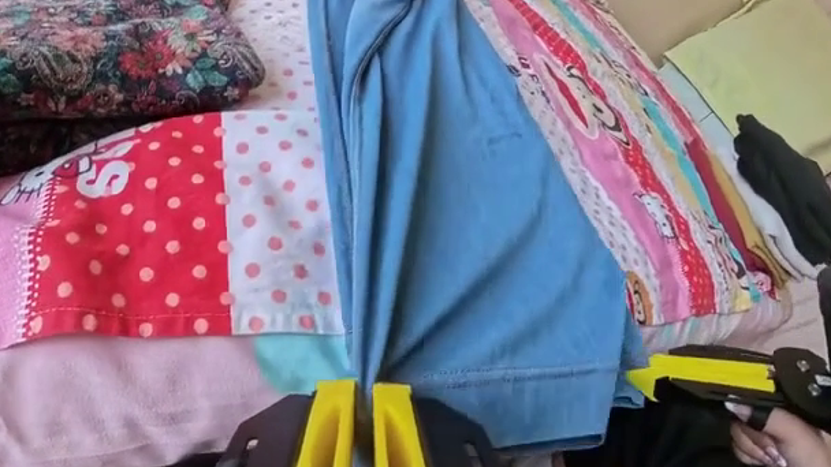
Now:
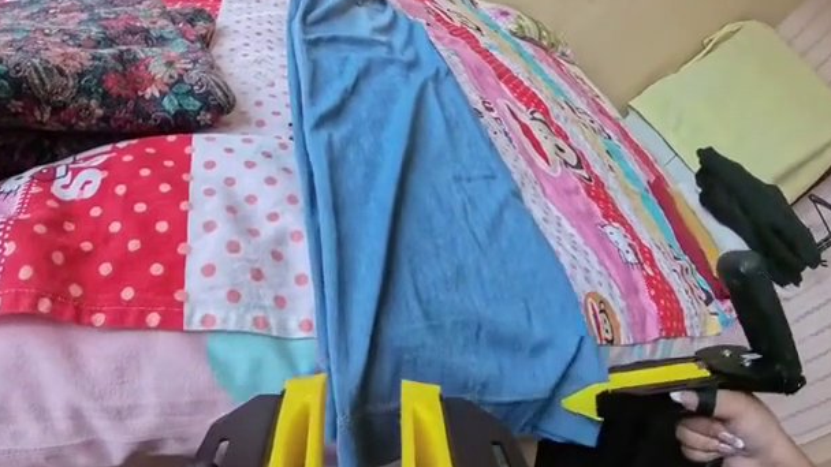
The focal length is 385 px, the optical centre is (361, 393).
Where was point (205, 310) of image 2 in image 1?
[252, 313]
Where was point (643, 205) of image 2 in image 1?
[680, 169]
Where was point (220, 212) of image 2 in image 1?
[258, 203]
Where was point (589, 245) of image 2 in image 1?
[626, 217]
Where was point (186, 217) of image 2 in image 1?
[224, 211]
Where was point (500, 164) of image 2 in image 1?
[537, 131]
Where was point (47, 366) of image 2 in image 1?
[97, 380]
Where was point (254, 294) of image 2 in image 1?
[299, 292]
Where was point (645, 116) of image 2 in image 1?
[681, 69]
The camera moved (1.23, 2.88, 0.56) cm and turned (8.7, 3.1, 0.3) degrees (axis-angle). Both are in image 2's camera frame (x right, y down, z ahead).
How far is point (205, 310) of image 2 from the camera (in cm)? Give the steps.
In image 1: (252, 313)
Lens distortion: too large to triangulate
Depth ≈ 17.5 cm
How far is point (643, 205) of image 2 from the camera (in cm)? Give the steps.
In image 1: (680, 169)
Lens distortion: too large to triangulate
Depth ≈ 59.8 cm
